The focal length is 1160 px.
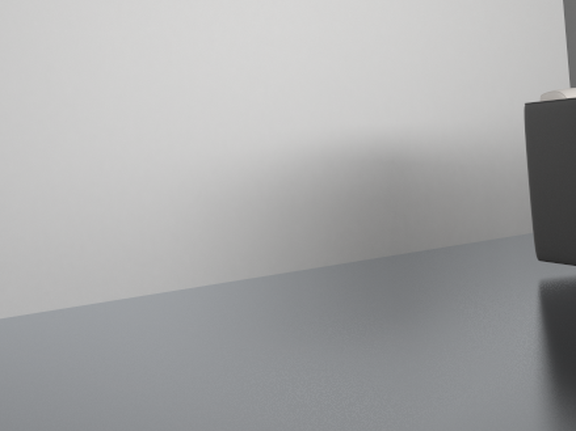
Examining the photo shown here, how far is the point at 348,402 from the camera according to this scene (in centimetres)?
251

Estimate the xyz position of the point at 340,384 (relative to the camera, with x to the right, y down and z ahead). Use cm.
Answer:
(12, 38, 270)

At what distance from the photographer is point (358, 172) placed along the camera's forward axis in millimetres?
5451

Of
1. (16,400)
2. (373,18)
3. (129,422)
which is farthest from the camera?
(373,18)

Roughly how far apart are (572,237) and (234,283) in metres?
1.38

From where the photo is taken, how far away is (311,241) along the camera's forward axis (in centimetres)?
524

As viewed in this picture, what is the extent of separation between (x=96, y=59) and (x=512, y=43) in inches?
107

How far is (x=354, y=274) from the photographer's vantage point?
4.90 m

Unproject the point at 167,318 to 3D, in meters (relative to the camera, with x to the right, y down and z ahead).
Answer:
(-0.40, 0.34, 3.92)

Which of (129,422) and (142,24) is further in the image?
(142,24)

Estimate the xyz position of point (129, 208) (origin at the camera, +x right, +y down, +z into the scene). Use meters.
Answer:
(-0.62, -0.03, 4.56)

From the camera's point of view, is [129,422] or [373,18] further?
[373,18]

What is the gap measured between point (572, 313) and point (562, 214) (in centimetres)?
88

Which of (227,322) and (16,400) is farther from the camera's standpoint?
(227,322)

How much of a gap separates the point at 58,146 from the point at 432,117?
2.19m

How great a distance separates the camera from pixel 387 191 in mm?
5588

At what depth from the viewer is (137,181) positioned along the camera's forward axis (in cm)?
458

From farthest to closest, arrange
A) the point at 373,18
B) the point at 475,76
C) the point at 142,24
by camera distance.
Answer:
1. the point at 475,76
2. the point at 373,18
3. the point at 142,24

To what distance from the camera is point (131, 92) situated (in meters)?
4.56

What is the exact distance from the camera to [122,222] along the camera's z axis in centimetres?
453

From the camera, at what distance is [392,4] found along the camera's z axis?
563cm

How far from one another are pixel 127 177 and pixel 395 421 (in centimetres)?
243

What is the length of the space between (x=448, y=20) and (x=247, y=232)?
1745 millimetres
